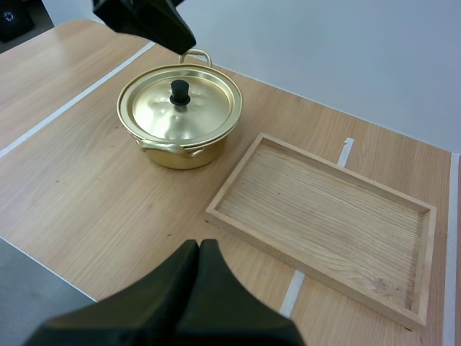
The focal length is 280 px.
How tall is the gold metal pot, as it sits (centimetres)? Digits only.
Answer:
9.9
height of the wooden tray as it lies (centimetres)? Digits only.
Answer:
2.5
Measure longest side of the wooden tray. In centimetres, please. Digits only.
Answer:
25.8
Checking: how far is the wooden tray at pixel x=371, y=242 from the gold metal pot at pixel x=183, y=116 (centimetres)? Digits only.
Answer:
28.7
